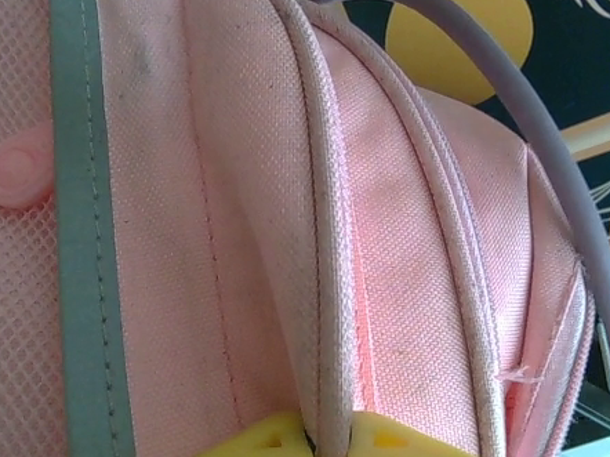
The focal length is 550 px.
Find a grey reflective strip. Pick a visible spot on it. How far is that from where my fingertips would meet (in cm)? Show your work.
Where the fingertips would meet: at (324, 441), depth ≈ 9.4 cm
Grey reflective strip: at (95, 390), depth ≈ 10.4 cm
Forward = object depth − fingertip depth = 10.4 − 9.4 = 1.0 cm
Right of the fingertips ≈ -4.3 cm
Down from the fingertips ≈ -0.6 cm
Distance = √(forward² + right² + down²) = √(1.0² + (-4.3)² + (-0.6)²) = 4.5 cm
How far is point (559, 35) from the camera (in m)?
0.62
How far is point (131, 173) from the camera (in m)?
0.12
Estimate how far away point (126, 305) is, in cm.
11.2
